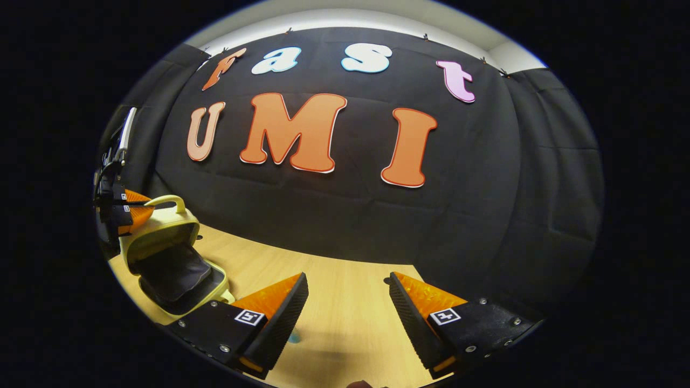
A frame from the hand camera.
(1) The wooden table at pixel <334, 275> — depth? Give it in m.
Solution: approx. 0.550 m
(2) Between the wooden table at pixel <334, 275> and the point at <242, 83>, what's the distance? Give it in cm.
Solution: approx. 94.2 cm
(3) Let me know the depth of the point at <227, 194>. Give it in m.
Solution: approx. 0.578 m
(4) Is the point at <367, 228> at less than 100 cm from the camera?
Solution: yes
